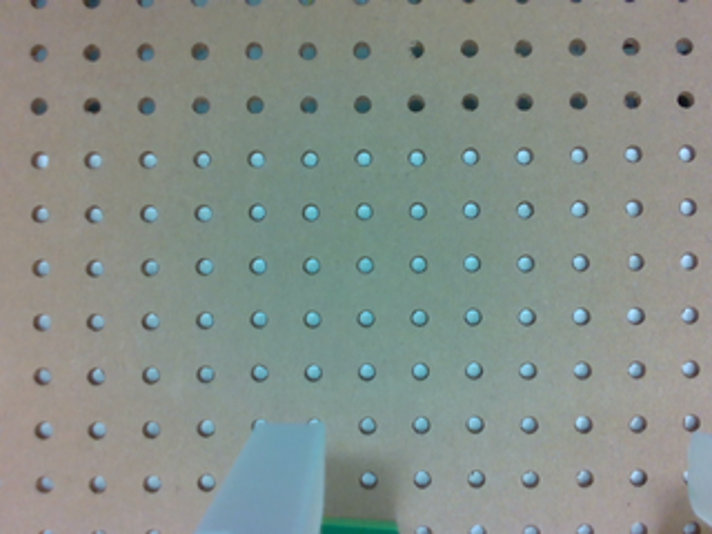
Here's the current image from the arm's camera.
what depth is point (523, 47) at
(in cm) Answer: 32.6 cm
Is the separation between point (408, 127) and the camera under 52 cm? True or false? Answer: true
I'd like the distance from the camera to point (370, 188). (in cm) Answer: 32.3 cm
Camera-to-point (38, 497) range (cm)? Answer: 32.3 cm
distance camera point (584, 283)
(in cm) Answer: 32.3 cm
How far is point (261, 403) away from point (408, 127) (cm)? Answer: 14.8 cm
